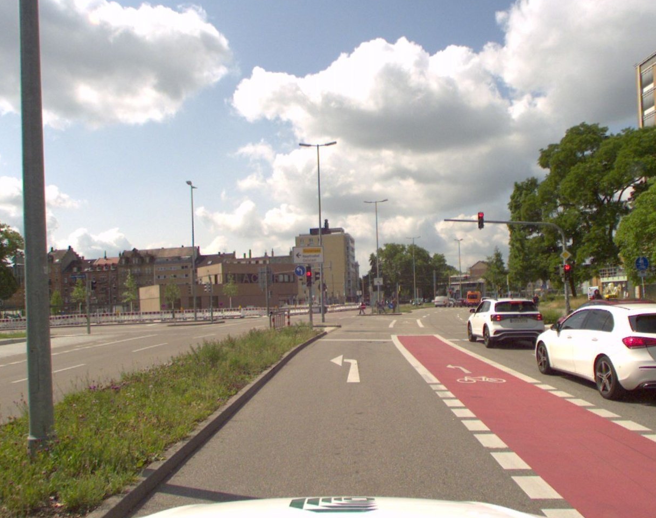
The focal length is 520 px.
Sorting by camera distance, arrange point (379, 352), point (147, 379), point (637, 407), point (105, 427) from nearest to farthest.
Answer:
1. point (105, 427)
2. point (637, 407)
3. point (147, 379)
4. point (379, 352)

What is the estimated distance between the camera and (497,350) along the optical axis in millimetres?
15410

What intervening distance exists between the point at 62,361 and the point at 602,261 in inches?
2050

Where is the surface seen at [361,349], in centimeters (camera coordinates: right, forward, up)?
(102, 1599, -280)

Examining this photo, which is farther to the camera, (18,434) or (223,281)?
(223,281)

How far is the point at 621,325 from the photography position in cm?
785

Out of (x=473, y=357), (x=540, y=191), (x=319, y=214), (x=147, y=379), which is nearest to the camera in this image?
(x=147, y=379)

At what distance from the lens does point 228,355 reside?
10.6 m

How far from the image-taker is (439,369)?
1131 centimetres

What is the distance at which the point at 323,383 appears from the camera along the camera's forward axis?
9489 millimetres

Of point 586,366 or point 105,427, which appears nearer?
point 105,427

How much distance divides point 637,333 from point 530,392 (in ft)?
5.89

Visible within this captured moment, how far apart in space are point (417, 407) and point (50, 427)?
463 centimetres

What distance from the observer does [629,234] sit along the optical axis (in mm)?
26845

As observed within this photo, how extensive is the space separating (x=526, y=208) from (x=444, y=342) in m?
46.4

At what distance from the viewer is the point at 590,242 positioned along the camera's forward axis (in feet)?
178

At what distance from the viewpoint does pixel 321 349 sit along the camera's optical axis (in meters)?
16.2

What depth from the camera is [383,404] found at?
24.4 ft

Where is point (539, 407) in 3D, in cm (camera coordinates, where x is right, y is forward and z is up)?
(293, 712, -204)

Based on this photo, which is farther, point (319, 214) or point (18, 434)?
point (319, 214)

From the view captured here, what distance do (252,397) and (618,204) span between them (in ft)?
182

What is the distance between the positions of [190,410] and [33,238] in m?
2.77

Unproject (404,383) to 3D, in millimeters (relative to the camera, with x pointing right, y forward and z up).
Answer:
(1389, 9342, -2256)
